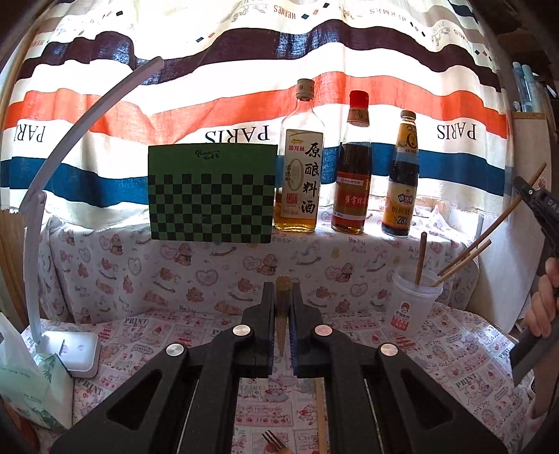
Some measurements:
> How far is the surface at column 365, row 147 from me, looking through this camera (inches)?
12.7
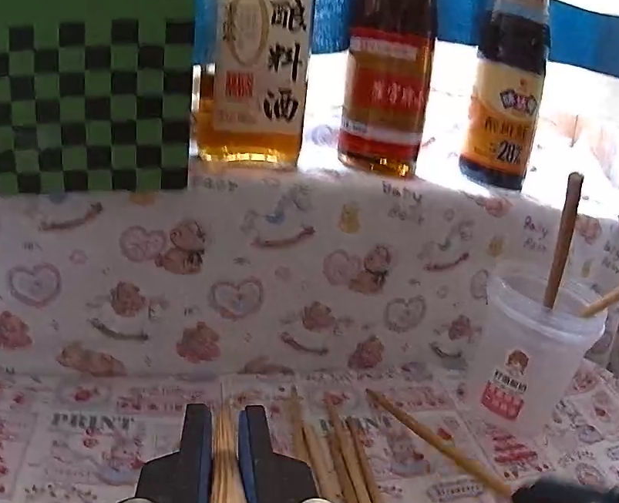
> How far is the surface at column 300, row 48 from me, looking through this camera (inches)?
11.1
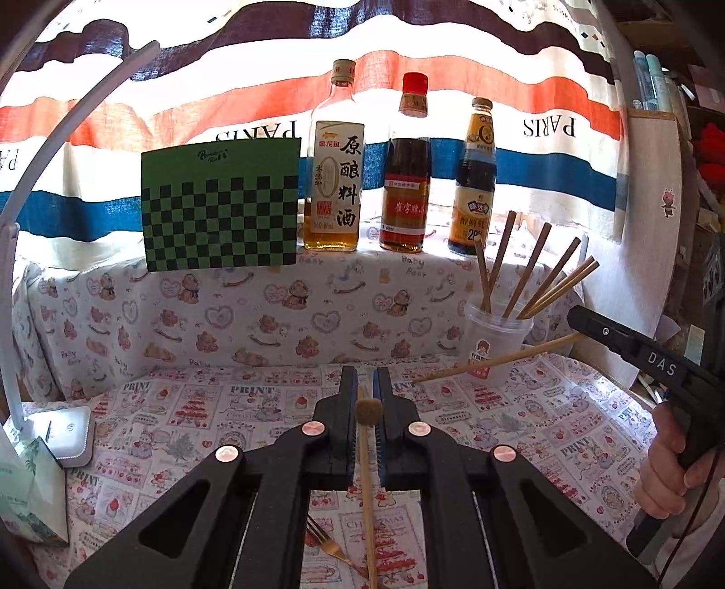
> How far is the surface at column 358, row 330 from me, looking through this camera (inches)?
14.2
